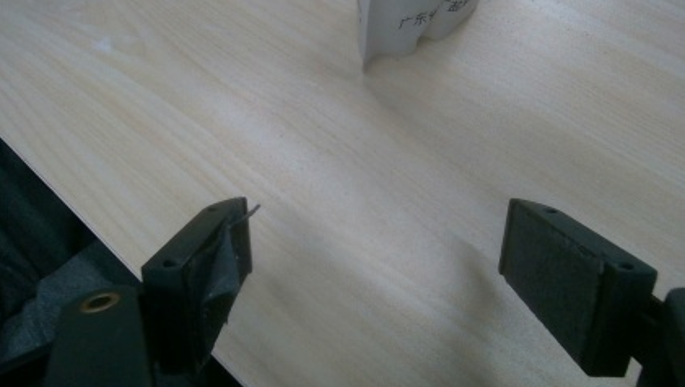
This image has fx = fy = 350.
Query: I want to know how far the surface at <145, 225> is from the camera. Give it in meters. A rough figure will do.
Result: The camera is 0.13 meters from the surface at <145, 225>.
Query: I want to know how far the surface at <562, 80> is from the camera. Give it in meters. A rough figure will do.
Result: The camera is 0.15 meters from the surface at <562, 80>.
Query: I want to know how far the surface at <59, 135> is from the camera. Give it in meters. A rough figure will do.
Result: The camera is 0.14 meters from the surface at <59, 135>.
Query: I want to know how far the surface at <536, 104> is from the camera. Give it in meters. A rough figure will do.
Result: The camera is 0.14 meters from the surface at <536, 104>.
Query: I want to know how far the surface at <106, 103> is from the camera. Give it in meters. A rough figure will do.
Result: The camera is 0.15 meters from the surface at <106, 103>.
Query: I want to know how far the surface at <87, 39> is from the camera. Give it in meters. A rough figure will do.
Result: The camera is 0.16 meters from the surface at <87, 39>.
